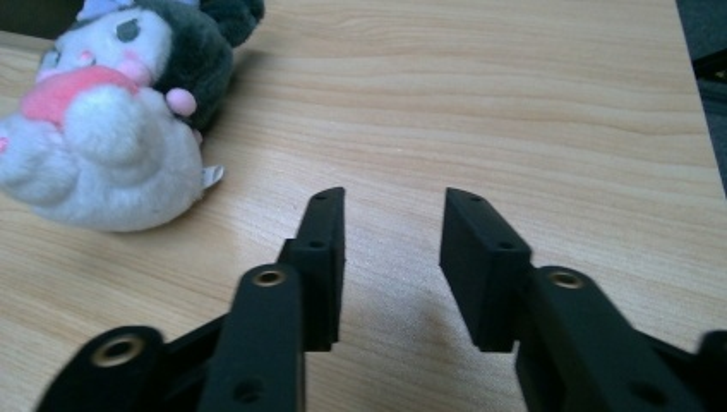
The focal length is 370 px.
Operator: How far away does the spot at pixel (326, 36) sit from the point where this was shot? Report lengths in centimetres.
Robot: 20.5 centimetres
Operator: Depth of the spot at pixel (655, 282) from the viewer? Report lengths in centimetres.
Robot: 12.1 centimetres
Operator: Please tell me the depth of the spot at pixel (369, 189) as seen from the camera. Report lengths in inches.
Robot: 5.8 inches
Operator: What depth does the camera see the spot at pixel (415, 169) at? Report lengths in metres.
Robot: 0.151 metres
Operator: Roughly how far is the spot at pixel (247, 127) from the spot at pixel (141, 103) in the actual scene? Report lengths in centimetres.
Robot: 6.1 centimetres
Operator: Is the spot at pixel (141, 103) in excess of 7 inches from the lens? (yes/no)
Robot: no
